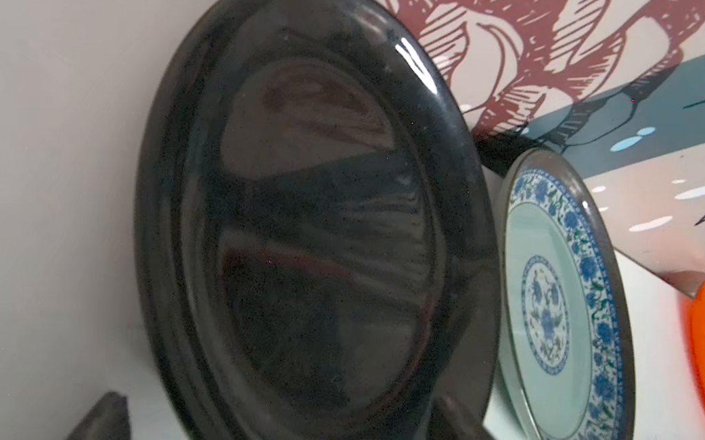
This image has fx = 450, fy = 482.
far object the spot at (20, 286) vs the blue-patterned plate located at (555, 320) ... The blue-patterned plate located at (555, 320).
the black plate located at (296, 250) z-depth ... 0.134m.
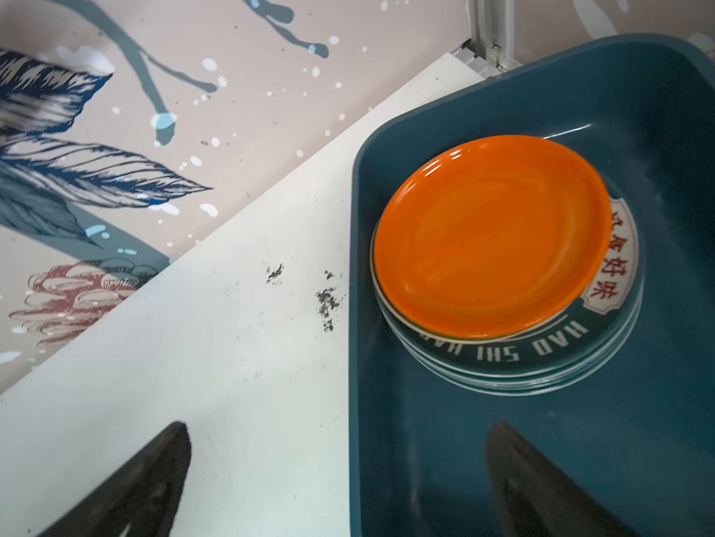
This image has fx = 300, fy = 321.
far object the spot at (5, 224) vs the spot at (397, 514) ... The spot at (5, 224).
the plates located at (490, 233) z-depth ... 0.225m.
